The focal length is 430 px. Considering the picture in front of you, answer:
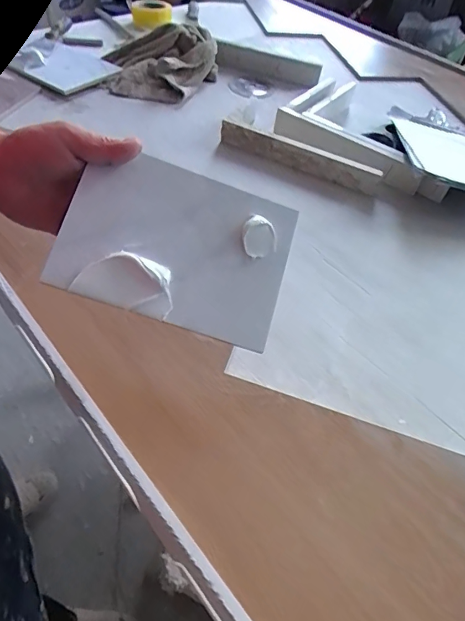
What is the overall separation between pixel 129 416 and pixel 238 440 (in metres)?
0.12

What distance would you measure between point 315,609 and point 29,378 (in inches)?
53.31

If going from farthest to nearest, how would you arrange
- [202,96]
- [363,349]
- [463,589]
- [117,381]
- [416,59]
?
1. [416,59]
2. [202,96]
3. [363,349]
4. [117,381]
5. [463,589]

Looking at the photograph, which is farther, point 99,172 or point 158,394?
point 158,394

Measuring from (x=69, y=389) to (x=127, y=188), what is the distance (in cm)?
22.5

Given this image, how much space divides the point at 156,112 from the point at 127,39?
354 millimetres

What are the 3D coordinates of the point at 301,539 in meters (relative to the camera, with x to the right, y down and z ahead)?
(0.063, 0.210, 0.407)

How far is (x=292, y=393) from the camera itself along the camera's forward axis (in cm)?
50.2

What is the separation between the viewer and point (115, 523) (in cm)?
121.7

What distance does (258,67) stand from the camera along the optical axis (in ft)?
3.54

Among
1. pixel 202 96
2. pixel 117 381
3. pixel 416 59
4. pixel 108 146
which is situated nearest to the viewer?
pixel 108 146

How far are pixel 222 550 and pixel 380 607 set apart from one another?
139 mm

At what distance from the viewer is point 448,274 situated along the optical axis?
0.68 metres

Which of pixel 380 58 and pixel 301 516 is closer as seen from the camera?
pixel 301 516

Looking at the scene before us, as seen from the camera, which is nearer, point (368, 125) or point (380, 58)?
point (368, 125)

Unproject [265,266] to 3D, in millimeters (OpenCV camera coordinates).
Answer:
(29, -39, 385)

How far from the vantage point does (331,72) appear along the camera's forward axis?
112.7 centimetres

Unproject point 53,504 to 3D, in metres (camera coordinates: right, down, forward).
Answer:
(-0.509, 0.550, 1.230)

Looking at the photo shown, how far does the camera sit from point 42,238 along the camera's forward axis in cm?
59.6

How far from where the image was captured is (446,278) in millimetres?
666

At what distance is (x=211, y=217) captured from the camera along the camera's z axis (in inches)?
14.67

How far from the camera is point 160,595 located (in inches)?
44.48

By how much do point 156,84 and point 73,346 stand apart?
0.71m
